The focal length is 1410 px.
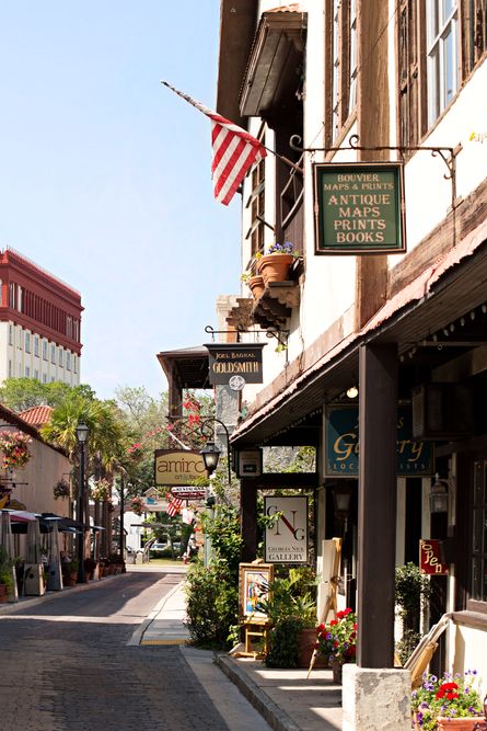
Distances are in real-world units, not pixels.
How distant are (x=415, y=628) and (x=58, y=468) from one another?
55147mm

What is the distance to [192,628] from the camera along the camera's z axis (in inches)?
910

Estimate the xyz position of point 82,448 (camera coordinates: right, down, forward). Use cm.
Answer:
(-619, 320, 5404)

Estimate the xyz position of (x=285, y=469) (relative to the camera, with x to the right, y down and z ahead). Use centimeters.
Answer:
(81, 201, 2721)

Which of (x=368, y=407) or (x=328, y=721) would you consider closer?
(x=368, y=407)

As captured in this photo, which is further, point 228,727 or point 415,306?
point 228,727

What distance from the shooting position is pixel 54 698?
1550cm

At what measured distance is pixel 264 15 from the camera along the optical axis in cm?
1763

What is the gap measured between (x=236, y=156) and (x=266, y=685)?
601 cm

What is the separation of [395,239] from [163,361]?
34.3 metres

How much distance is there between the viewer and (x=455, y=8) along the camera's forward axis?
966 centimetres

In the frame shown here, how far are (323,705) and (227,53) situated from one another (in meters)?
14.2

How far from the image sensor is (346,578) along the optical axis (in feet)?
62.7

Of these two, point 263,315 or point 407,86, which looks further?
point 263,315

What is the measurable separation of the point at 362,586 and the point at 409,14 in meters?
4.52

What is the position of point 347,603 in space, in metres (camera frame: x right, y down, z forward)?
(1.39, 3.18, 18.81)

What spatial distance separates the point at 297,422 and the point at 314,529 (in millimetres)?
6013

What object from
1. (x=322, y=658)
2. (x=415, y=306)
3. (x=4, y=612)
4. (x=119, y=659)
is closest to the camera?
(x=415, y=306)

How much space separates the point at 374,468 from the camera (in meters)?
10.1

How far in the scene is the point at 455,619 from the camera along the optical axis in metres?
12.4

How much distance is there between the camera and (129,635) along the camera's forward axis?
27.6 m

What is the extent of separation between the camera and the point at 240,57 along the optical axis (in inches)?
992

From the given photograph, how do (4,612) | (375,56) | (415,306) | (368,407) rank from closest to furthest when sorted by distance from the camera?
1. (415,306)
2. (368,407)
3. (375,56)
4. (4,612)
